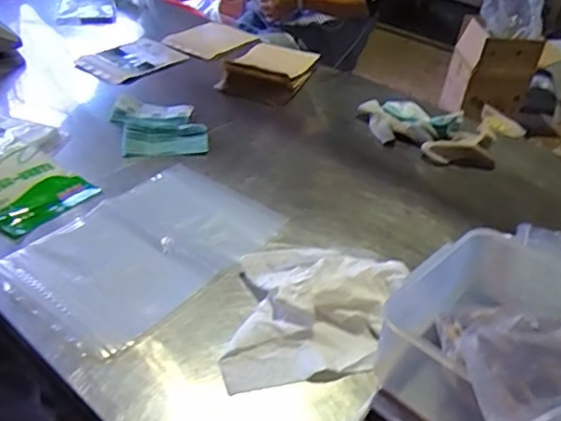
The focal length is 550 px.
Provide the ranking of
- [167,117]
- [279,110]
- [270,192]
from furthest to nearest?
[279,110] > [167,117] > [270,192]

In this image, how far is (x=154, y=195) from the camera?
2.953 feet

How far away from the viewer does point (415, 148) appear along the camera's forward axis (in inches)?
43.08

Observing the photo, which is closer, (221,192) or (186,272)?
(186,272)

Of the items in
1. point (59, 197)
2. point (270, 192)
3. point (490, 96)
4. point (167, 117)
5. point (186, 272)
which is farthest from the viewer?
point (490, 96)

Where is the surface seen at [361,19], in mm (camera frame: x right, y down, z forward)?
(250, -594, 1752)

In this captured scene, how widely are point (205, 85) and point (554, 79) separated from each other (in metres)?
1.912

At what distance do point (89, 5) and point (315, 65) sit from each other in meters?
0.607

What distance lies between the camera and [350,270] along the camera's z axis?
764 millimetres

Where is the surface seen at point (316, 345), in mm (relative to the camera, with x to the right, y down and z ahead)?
(44, 164, 668)

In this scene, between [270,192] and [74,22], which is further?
[74,22]

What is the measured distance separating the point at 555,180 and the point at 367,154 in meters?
0.353

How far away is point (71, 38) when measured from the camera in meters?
1.520

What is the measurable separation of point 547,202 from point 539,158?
10.7 centimetres

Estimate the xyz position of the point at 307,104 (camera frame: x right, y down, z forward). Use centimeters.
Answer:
(6.6, -26.1, 138.0)

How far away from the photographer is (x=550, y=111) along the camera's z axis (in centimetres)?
263.7

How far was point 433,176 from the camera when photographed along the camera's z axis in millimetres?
1050

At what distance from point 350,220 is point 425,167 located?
0.250 m

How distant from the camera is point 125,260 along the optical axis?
764mm

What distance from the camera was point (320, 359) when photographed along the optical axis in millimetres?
654

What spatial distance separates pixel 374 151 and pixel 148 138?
444 mm

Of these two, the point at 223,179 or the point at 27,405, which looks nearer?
the point at 27,405

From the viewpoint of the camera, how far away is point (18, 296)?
0.679 metres
